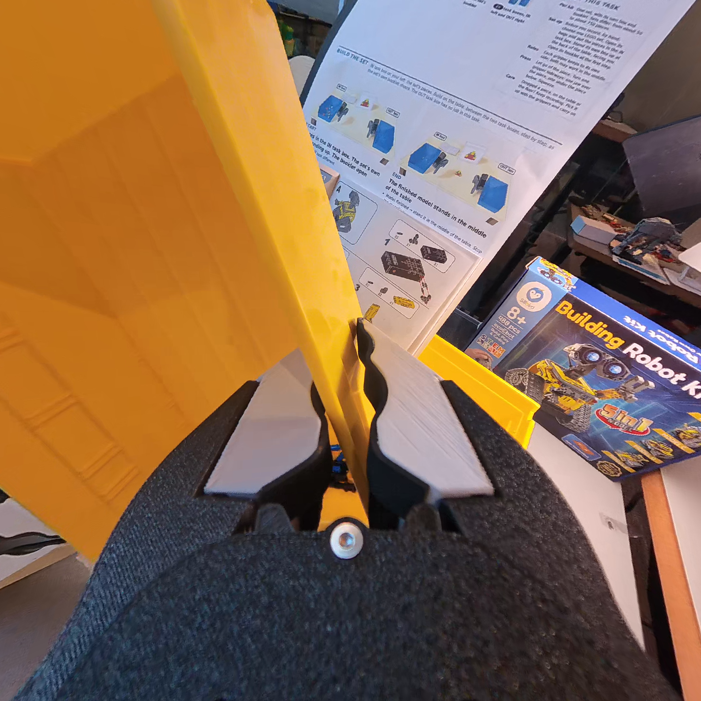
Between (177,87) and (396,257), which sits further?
(396,257)

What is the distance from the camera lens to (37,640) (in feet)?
0.830

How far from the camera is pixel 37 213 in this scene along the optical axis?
0.174m

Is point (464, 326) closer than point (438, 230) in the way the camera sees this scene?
No

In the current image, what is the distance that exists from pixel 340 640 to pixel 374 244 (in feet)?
1.020

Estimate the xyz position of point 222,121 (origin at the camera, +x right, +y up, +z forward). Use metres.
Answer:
(-0.027, 0.048, 0.062)

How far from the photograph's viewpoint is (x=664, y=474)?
43.9 cm

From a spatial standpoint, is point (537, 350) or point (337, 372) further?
point (537, 350)

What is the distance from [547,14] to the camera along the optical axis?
0.848ft

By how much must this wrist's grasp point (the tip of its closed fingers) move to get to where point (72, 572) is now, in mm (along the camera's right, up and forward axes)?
(-269, -228, 131)

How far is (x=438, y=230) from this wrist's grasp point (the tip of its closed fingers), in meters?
0.206

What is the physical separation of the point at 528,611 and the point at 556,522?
0.068 feet

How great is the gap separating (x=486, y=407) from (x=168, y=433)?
0.433m

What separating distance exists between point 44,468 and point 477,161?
0.402 m

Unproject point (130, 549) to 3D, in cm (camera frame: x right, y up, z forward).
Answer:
(-4.0, -3.6, 5.4)

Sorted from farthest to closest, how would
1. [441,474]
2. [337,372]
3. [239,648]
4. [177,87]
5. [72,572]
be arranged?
1. [72,572]
2. [177,87]
3. [337,372]
4. [441,474]
5. [239,648]

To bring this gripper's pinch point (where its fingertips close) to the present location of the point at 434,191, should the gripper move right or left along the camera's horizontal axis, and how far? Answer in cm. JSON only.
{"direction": "right", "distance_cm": 8.5}

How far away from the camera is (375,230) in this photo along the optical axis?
309 millimetres

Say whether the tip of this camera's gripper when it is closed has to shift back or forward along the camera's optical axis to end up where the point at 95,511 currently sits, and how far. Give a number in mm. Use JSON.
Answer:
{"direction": "forward", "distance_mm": 40}

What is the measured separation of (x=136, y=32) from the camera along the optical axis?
12.5 cm

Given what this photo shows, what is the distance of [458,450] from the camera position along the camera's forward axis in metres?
0.072

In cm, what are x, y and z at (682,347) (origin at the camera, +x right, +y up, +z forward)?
(42.1, 0.3, 37.3)

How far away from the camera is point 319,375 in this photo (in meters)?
0.089

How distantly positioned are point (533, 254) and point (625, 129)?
142.2 centimetres

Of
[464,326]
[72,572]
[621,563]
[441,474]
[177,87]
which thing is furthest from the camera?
[464,326]

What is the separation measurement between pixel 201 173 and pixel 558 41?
1.071 ft

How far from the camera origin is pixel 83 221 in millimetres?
179
